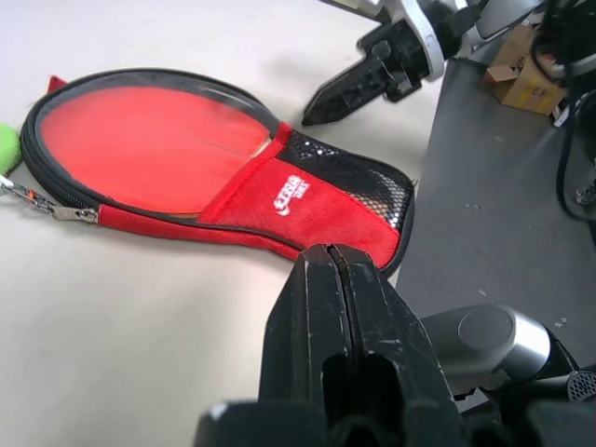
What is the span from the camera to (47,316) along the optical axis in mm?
176

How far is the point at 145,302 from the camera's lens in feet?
0.631

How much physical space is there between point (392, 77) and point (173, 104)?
0.176 metres

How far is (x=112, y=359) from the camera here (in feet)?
0.557

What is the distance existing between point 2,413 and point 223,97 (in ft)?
0.839

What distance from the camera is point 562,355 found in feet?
1.162

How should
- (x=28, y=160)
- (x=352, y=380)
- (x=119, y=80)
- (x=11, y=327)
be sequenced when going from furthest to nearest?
(x=119, y=80)
(x=28, y=160)
(x=11, y=327)
(x=352, y=380)

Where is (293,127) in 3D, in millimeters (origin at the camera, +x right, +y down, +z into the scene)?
(-5, -91, 342)

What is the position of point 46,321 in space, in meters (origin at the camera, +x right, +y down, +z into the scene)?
(-0.122, 0.047, 0.175)

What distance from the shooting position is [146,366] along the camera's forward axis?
0.171 meters

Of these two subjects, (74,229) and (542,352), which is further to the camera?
(542,352)

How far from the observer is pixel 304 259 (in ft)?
0.262

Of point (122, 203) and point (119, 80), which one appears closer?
point (122, 203)

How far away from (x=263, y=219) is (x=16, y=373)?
139 millimetres

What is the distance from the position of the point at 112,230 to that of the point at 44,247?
3.5 centimetres

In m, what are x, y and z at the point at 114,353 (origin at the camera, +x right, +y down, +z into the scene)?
(-0.088, 0.061, 0.172)

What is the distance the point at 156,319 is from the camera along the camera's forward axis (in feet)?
0.614

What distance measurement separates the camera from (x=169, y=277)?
205 mm

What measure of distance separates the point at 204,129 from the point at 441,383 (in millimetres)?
263

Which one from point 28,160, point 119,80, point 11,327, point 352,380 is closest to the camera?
point 352,380

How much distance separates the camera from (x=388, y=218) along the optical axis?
0.802ft

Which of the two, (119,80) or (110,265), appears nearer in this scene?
(110,265)

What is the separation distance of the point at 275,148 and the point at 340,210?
0.075 m
